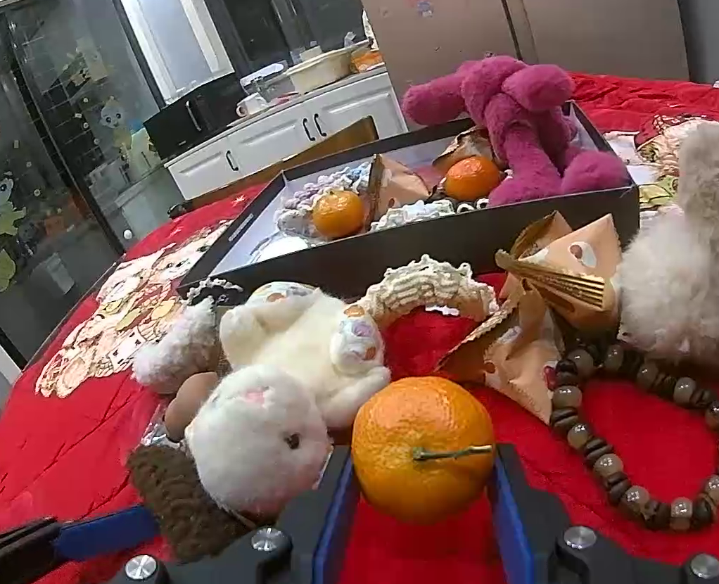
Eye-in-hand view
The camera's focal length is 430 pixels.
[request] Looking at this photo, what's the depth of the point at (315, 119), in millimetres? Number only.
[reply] 1776
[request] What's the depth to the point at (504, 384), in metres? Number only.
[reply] 0.153
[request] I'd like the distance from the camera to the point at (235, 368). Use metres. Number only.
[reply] 0.183
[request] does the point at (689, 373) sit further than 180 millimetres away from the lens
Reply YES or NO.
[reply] NO
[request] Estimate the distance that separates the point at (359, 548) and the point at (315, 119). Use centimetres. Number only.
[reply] 185.6
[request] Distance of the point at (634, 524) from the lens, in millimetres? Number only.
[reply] 98
